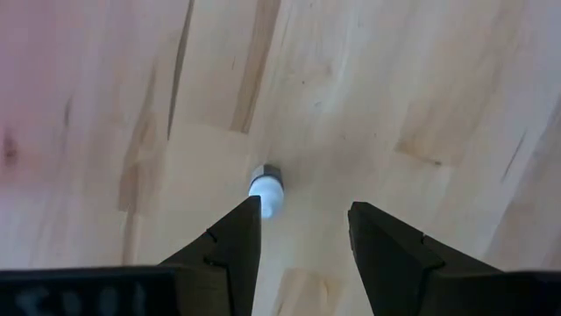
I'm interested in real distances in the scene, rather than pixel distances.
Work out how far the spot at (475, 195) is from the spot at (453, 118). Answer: Roughly 55 mm.
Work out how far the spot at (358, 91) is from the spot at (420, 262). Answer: Roughly 119 mm.
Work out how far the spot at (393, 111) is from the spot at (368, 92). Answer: Roughly 19 mm.
